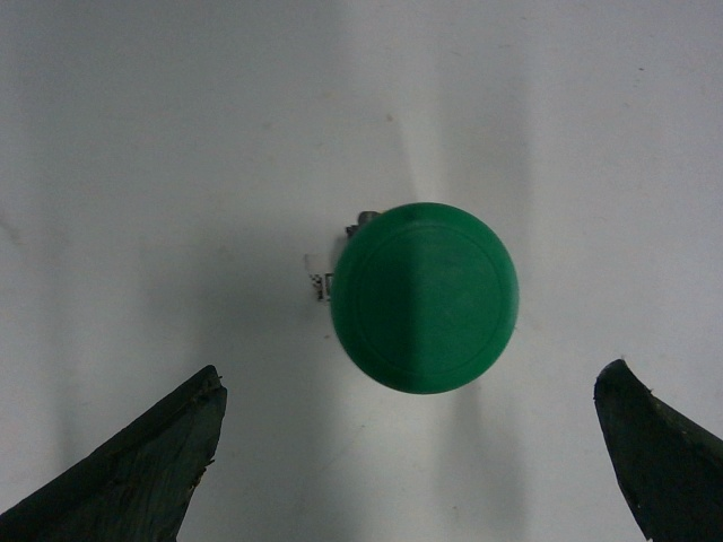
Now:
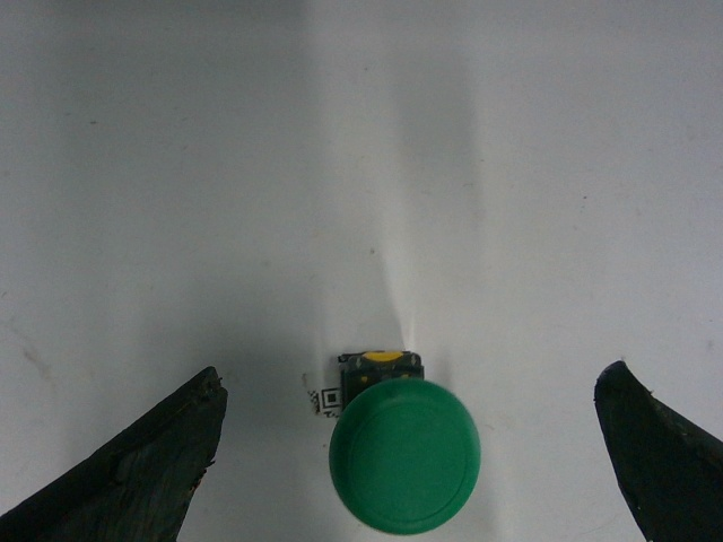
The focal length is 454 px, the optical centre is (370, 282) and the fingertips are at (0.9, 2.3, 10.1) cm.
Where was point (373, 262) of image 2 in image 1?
[389, 130]
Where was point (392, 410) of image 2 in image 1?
[412, 233]
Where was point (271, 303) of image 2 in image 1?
[272, 173]
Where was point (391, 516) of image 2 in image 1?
[405, 363]
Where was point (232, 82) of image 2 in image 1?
out of view
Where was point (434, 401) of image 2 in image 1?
[465, 230]
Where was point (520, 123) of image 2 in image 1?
out of view
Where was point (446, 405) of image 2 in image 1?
[480, 236]
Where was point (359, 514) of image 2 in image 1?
[364, 361]
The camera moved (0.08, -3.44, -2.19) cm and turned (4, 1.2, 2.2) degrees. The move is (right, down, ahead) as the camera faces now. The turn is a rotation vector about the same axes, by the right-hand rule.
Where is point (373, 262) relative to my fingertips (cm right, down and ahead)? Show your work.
Match in image 1: (389, 130)
Lens distortion: small
Without the rotation = (389, 130) rotated by (-4, -1.2, -2.2) degrees = (374, 164)
Shift in y = 164 - 262 = -98 px
Pixels from centre = 164 - 282 = -118 px
Depth = (focal length × move down - pixels from centre × move ahead) / shift = (454 × (-3.44) - (-118) × (-2.19)) / (-98) = (-1561.76 - 258.42) / (-98) = -1820.18 / (-98) = 18.6 cm
Right of the camera = (x - centre x) × depth / focal length = (373 - 370) × 18.6 / 454 = 0.1 cm
Down from the camera = (y - centre y) × depth / focal length = (262 - 282) × 18.6 / 454 = -0.8 cm
From the fingertips = (right, down, depth) - fingertips = (0.1, -0.8, 18.6) - (0.9, 2.3, 10.1) = (-0.8, -3.1, 8.5) cm
Is that point where the fingertips would close? no
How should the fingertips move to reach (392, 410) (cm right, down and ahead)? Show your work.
Match in image 1: (412, 233)
Lens distortion: small
Without the rotation = (412, 233) rotated by (-4, -1.2, -2.2) degrees = (401, 264)
Shift in y = 264 - 410 = -146 px
Pixels from centre = 264 - 282 = -18 px
Depth = (focal length × move down - pixels from centre × move ahead) / shift = (454 × (-3.44) - (-18) × (-2.19)) / (-146) = (-1561.76 - 39.42) / (-146) = -1601.18 / (-146) = 11.0 cm
Right of the camera = (x - centre x) × depth / focal length = (392 - 370) × 11.0 / 454 = 0.5 cm
Down from the camera = (y - centre y) × depth / focal length = (410 - 282) × 11.0 / 454 = 3.1 cm
From the fingertips = (right, down, depth) - fingertips = (0.5, 3.1, 11.0) - (0.9, 2.3, 10.1) = (-0.4, 0.8, 0.9) cm
Is that point where the fingertips would close? maybe
